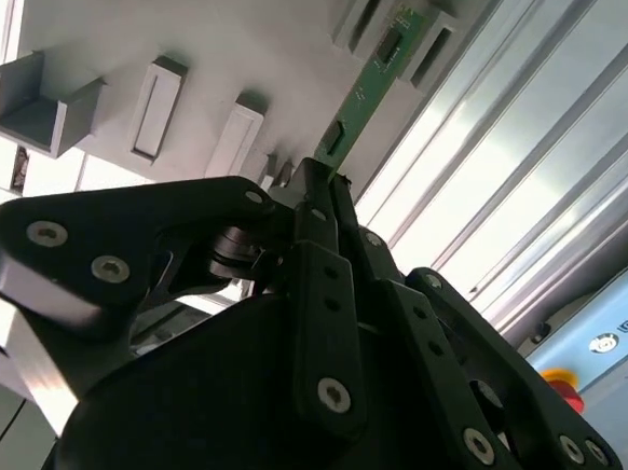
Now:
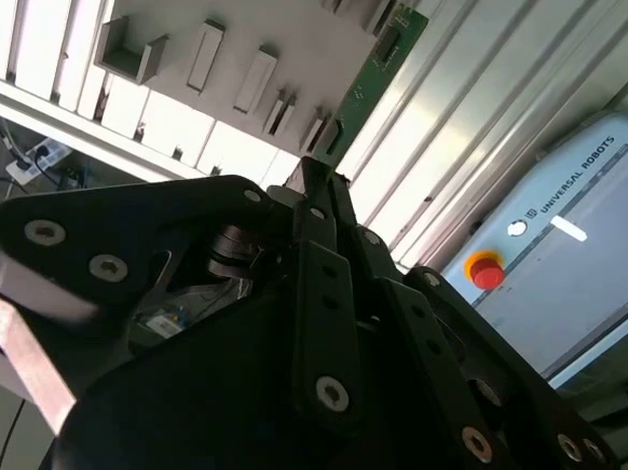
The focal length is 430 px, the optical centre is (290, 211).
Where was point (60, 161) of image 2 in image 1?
hidden
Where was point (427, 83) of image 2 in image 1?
[482, 146]
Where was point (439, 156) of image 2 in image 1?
[492, 240]
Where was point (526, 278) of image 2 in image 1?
[605, 399]
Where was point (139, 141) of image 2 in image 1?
hidden
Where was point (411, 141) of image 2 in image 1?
[454, 221]
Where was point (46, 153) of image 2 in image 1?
hidden
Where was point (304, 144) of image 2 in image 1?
hidden
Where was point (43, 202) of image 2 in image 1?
on the gripper
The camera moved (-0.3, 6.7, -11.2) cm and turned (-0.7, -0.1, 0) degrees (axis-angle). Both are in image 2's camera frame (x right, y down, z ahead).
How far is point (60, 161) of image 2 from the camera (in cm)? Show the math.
Match in image 1: hidden, so can't triangulate
Depth by eye ≈ 133.3 cm
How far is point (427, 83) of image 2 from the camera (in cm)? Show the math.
Match in image 1: (482, 146)
Lens distortion: small
With the camera's turn undone = (482, 146) rotated by (0.7, 0.1, 0) degrees = (483, 141)
Shift in y = 141 - 83 = 58 px
Pixels from centre = 141 - 211 = -70 px
Depth = (focal length * move down - pixels from centre * move ahead) / shift = (430 * 6.7 - (-70) * (-11.2)) / 58 = (2881 - 784) / 58 = 2097 / 58 = 36.2 cm
